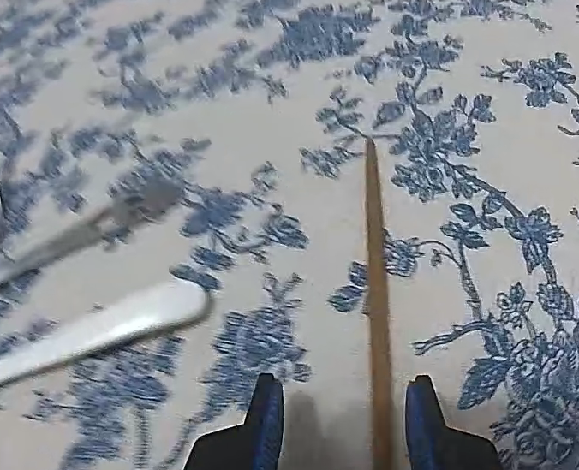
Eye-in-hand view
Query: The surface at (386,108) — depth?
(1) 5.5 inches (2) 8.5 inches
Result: 2
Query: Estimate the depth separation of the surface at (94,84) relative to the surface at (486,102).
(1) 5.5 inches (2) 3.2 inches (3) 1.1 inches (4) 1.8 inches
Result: 4
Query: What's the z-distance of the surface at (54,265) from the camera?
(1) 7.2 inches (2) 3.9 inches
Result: 1
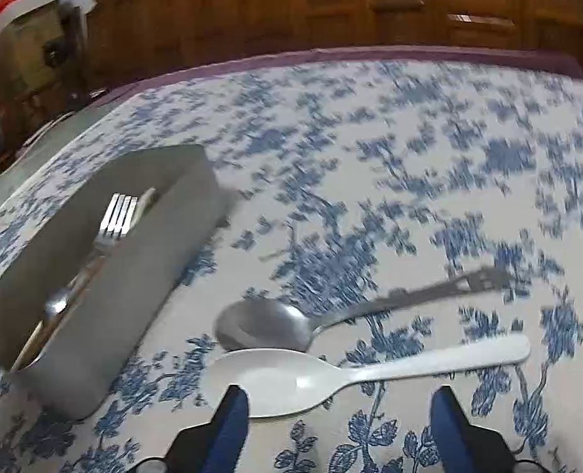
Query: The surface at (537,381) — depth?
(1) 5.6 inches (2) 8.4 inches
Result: 1
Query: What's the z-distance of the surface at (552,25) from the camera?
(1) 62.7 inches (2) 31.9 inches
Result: 2
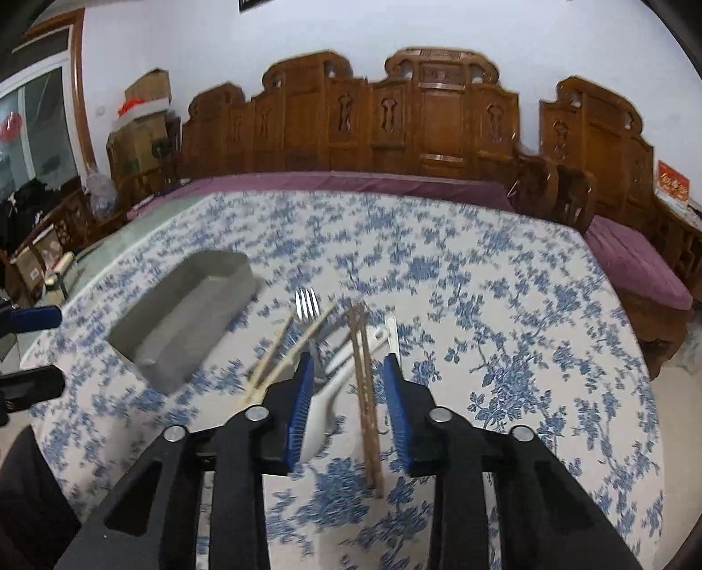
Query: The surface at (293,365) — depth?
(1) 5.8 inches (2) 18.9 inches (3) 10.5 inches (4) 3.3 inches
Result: 3
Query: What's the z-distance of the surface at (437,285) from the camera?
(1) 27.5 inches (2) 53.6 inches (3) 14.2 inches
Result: 3
